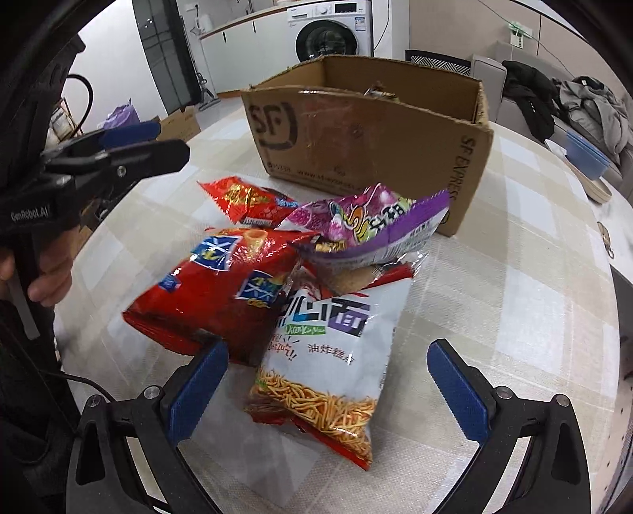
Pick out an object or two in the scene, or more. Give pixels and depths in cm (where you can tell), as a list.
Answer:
- white noodle-snack bag [332, 356]: 9.5 cm
- purple candy bag [367, 225]
- red cone-snack bag [222, 288]: 9.7 cm

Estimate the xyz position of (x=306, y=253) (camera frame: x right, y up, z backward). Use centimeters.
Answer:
(-0.9, 0.9, -10.6)

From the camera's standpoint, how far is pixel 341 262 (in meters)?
0.105

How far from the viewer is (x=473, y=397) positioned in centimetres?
6.4

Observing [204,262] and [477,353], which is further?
[477,353]

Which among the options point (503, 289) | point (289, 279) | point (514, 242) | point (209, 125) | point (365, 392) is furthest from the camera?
point (209, 125)

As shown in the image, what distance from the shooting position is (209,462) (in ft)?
0.328

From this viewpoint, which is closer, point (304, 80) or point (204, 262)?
point (204, 262)

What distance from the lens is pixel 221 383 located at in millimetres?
128

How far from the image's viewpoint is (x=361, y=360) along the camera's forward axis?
0.318 feet

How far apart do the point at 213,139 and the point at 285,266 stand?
1.076ft

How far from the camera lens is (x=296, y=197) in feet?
0.668

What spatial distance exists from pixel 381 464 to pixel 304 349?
80mm

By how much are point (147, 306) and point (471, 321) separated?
6.98 inches

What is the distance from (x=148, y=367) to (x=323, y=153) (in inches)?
8.24

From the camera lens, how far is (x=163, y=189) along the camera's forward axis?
248 millimetres

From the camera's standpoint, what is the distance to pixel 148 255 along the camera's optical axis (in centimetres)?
19.0

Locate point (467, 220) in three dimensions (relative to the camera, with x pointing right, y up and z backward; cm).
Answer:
(12.0, 4.7, -18.0)
